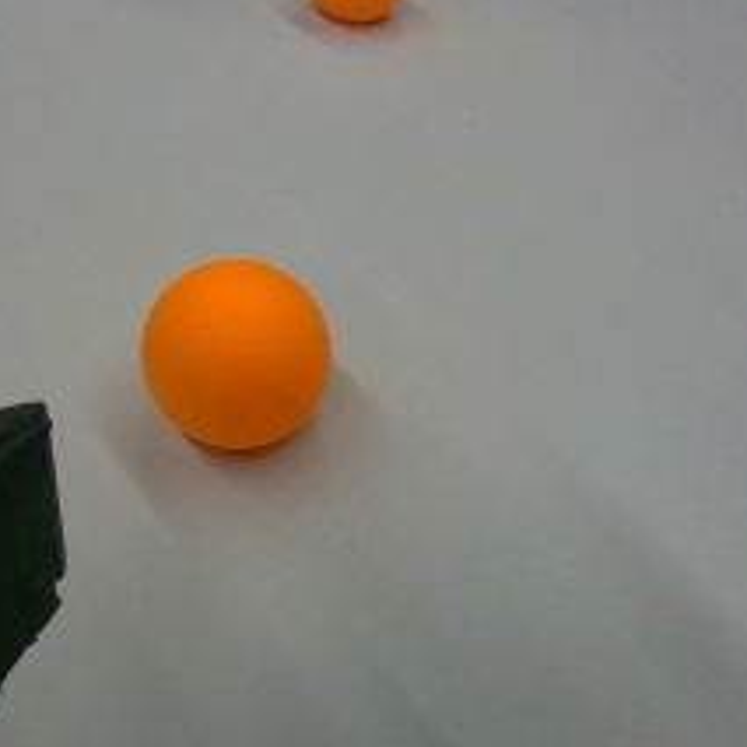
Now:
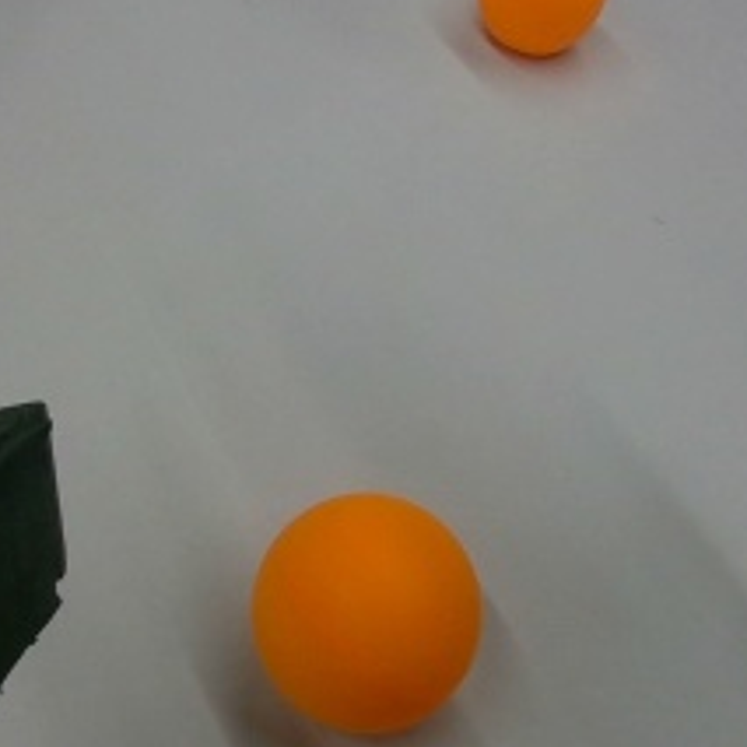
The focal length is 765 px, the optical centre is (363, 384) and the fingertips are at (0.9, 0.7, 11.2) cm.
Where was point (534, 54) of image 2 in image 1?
[360, 21]
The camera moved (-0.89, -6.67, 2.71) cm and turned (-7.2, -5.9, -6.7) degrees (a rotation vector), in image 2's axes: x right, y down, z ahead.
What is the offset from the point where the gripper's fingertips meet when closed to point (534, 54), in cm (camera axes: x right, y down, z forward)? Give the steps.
Match in image 1: (360, 21)
Lens distortion: small
With the camera's turn undone = (360, 21) rotated by (7.2, 5.9, 6.7) degrees = (493, -101)
Shift in y = -101 - 54 = -155 px
Pixels from centre = -101 - 384 = -485 px
Depth = (focal length × move down - pixels from centre × move ahead) / shift = (765 × (-6.67) - (-485) × 2.71) / (-155) = (-5102.55 - (-1314.35)) / (-155) = -3788.2 / (-155) = 24.4 cm
Right of the camera = (x - centre x) × depth / focal length = (534 - 363) × 24.4 / 765 = 5.5 cm
Down from the camera = (y - centre y) × depth / focal length = (54 - 384) × 24.4 / 765 = -10.5 cm
Offset = (right, down, depth) - fingertips = (5.5, -10.5, 24.4) - (0.9, 0.7, 11.2) = (4.6, -11.2, 13.2) cm
If I closed now, would that point be between the fingertips? no
